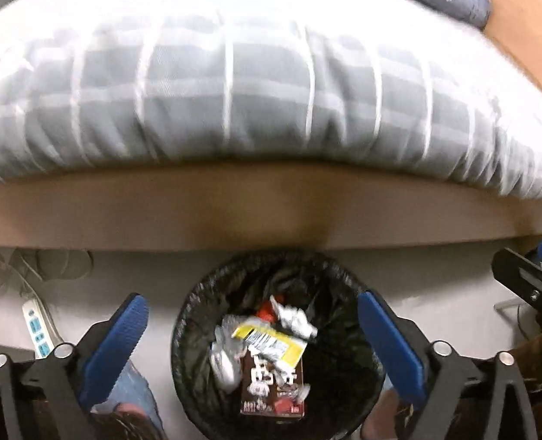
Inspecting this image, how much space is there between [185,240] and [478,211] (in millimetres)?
420

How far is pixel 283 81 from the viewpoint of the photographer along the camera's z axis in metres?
0.14

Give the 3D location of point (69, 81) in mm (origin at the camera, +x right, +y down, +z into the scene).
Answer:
(-119, -85, 110)

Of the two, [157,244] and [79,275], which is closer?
[157,244]

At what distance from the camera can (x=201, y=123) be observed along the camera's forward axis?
136 millimetres

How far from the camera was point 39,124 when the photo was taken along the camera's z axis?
11.3 centimetres

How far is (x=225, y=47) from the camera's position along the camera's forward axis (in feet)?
0.41

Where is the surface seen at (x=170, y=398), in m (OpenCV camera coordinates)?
(-0.200, 0.370, 0.430)

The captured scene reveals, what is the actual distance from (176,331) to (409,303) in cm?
60.6

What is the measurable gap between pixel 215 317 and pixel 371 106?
34.9 cm

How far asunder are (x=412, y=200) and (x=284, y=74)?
0.21m

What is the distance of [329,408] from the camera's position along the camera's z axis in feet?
1.01

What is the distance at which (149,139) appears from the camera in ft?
0.45

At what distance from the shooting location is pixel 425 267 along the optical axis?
2.253 feet

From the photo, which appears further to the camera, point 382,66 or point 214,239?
point 214,239

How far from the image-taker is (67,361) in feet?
0.18

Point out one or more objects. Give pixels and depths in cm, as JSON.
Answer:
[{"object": "yellow wrapper", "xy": [268, 342], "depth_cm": 38.3}, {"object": "bin", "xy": [356, 420], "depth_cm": 25.4}]
